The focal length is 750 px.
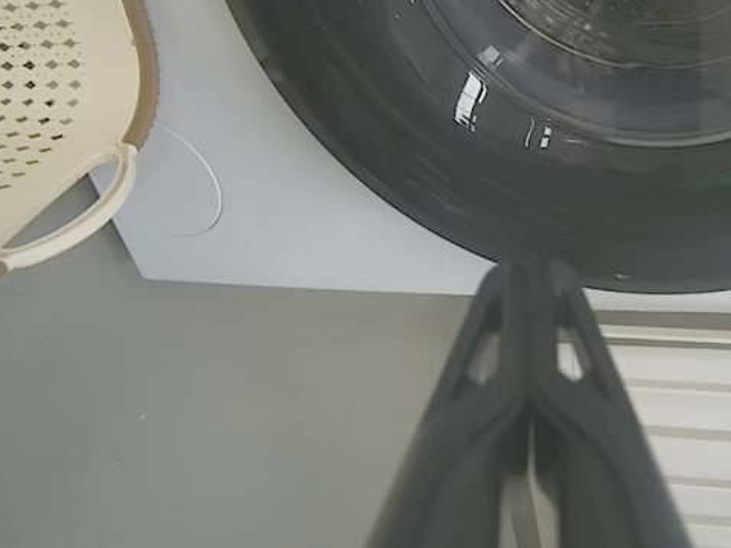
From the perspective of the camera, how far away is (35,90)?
0.503 metres

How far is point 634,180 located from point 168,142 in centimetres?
32.7

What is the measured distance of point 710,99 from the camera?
0.399 meters

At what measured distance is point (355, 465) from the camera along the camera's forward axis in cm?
116.3

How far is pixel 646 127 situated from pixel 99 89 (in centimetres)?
33.9

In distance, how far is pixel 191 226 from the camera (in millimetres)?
612

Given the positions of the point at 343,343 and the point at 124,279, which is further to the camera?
the point at 343,343

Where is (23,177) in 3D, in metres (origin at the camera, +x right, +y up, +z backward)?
(-0.191, 0.057, -0.472)

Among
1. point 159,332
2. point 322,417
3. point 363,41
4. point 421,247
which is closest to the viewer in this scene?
point 363,41

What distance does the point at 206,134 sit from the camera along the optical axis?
54.3 cm

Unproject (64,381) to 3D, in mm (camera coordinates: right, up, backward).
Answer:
(-218, -76, -638)

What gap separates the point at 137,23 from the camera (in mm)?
484

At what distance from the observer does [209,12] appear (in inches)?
18.64

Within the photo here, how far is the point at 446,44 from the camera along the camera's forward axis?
429 millimetres

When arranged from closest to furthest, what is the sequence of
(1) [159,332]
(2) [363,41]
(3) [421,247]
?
(2) [363,41] → (3) [421,247] → (1) [159,332]

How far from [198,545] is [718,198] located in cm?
61.9

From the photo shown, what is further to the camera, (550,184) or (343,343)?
(343,343)

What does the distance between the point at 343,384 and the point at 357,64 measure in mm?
755

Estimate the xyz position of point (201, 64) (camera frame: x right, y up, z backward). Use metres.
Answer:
(-0.105, 0.136, -0.503)

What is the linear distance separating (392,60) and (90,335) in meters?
0.367

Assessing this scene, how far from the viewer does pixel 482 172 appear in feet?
1.453

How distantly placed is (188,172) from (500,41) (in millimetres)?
257

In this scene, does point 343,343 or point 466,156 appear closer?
point 466,156
